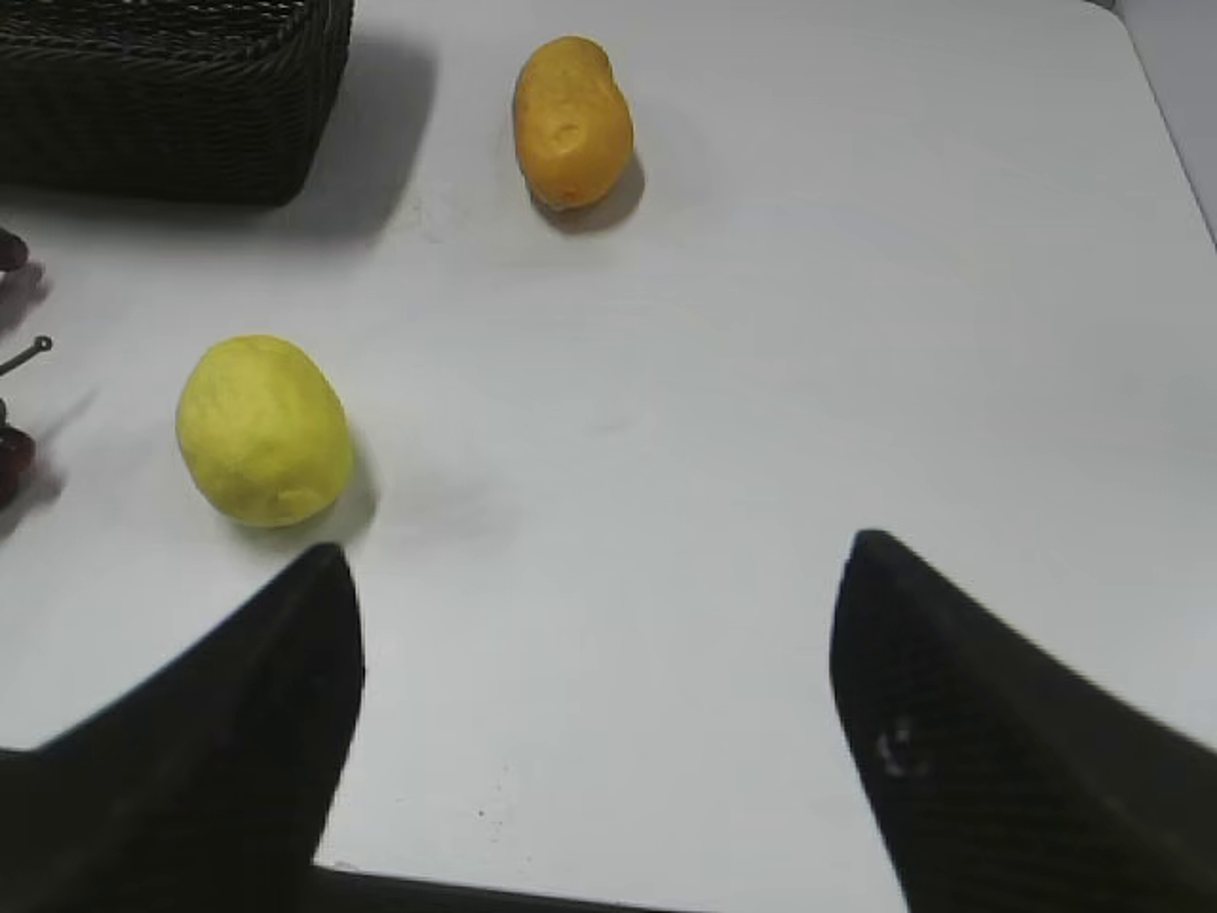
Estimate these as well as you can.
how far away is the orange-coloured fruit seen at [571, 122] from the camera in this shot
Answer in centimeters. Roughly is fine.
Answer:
Seen from the camera, the orange-coloured fruit seen at [571, 122] lies at a depth of 45 centimeters.
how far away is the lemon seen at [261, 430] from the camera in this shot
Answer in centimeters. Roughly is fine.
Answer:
Seen from the camera, the lemon seen at [261, 430] lies at a depth of 33 centimeters.
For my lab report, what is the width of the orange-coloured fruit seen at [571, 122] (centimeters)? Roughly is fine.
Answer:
To grasp the orange-coloured fruit seen at [571, 122], the gripper must open about 6 centimeters.
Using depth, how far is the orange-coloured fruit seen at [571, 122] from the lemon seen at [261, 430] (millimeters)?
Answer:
Between the orange-coloured fruit seen at [571, 122] and the lemon seen at [261, 430], the distance is 219 millimeters.
